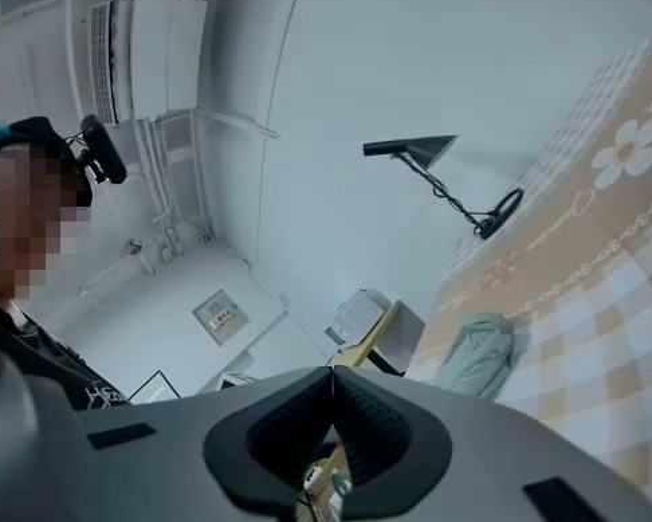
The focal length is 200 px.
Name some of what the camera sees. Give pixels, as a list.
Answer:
- umbrella (478, 352)

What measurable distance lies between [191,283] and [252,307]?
87.6cm

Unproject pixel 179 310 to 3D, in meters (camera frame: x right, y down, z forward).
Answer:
(-1.757, 0.578, 2.092)

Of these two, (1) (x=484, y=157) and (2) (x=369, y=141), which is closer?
(1) (x=484, y=157)

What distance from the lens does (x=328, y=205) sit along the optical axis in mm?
1330

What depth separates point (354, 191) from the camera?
1149mm

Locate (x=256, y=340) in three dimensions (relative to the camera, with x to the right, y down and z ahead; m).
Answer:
(-0.806, 0.912, 2.195)

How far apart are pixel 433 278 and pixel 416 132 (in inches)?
31.29

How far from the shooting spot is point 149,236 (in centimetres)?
202.2

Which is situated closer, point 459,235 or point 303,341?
point 459,235

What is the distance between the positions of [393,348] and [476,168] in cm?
154.8

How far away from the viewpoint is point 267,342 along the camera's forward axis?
2.207 meters

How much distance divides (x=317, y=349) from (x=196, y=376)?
1388mm

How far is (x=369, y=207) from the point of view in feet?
3.749

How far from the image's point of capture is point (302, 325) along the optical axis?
7.969ft

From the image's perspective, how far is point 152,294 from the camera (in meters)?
2.082

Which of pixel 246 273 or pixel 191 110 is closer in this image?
pixel 191 110

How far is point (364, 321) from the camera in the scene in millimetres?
1288
